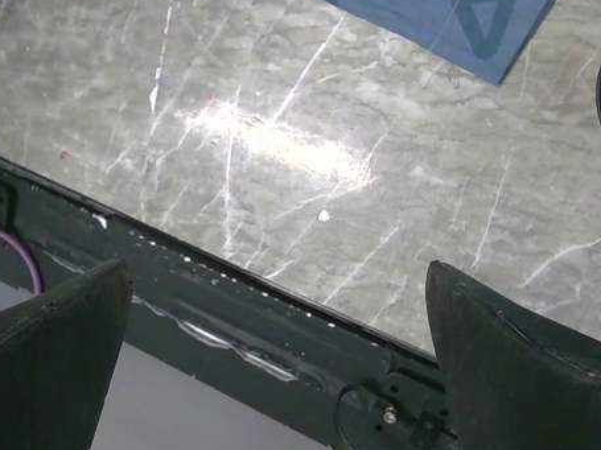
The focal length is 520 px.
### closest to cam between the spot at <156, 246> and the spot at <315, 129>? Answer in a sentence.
I'd say the spot at <315, 129>.

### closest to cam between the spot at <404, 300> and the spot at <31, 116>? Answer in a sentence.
I'd say the spot at <404, 300>.

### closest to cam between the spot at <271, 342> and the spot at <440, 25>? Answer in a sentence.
I'd say the spot at <440, 25>.

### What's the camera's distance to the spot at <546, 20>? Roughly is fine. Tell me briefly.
32 centimeters or so.

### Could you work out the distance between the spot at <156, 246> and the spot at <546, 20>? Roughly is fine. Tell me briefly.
36 centimeters or so.

